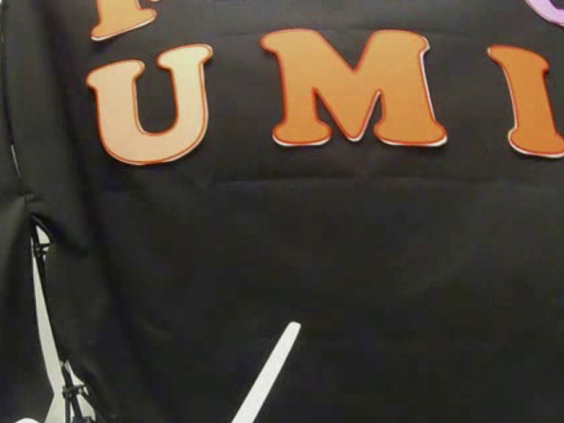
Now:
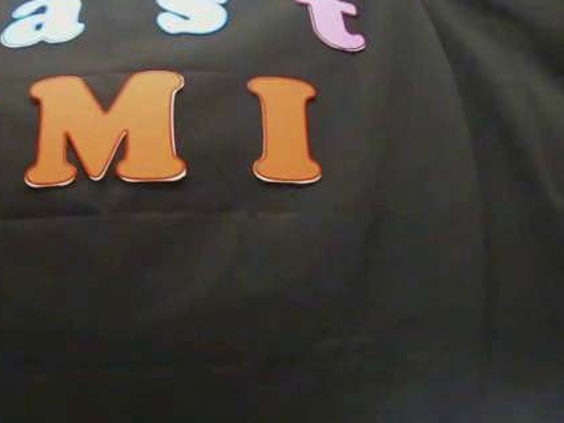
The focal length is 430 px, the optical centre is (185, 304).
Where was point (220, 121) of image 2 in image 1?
[467, 88]
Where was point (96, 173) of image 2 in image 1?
[353, 134]
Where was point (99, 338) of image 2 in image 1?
[360, 310]
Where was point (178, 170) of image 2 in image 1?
[439, 136]
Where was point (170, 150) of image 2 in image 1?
[429, 114]
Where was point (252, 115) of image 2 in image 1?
[497, 83]
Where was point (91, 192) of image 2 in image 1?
[348, 153]
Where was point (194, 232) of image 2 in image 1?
[461, 201]
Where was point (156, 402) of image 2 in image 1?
[409, 377]
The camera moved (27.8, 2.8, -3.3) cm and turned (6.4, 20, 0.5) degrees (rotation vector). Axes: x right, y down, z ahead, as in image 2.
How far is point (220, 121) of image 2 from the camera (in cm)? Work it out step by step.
Match in image 1: (467, 88)
Lens distortion: too large to triangulate
Depth: about 94.3 cm
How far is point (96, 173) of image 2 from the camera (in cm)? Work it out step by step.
Match in image 1: (353, 134)
Lens distortion: too large to triangulate
Depth: about 98.3 cm
